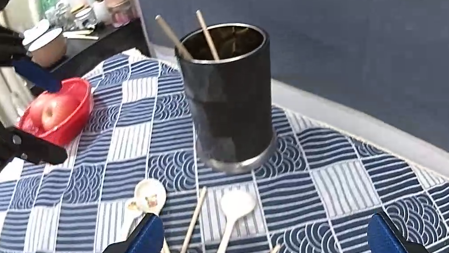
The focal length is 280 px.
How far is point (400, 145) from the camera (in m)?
0.374
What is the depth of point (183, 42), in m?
0.294
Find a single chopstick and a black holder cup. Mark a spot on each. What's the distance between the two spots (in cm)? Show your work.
Single chopstick: pixel (190, 229), depth ≈ 29.9 cm
Black holder cup: pixel (230, 94), depth ≈ 27.8 cm
Offset across the image ≈ 15.7 cm
Depth offset = 29.9 - 27.8 = 2.1 cm
Distance = √(offset across the image² + depth offset²) = √(15.7² + 2.1²) = 15.8 cm
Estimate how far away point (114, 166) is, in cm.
37.1
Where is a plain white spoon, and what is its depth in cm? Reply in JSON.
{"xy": [225, 237], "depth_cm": 29.0}
